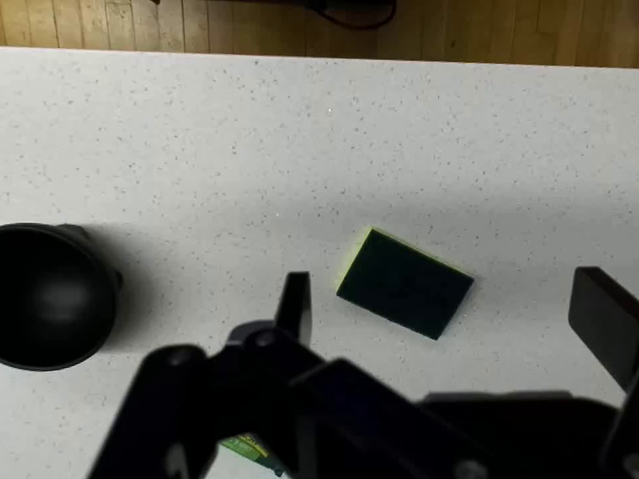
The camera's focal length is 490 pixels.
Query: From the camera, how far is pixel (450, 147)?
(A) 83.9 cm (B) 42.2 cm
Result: (B)
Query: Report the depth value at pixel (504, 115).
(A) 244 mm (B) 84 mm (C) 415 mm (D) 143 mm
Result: (C)
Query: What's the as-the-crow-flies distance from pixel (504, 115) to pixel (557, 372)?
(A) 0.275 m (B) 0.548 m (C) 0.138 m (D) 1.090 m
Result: (A)
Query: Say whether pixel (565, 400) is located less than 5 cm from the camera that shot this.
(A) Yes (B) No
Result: (B)
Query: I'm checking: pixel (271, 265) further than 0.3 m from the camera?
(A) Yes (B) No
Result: (A)
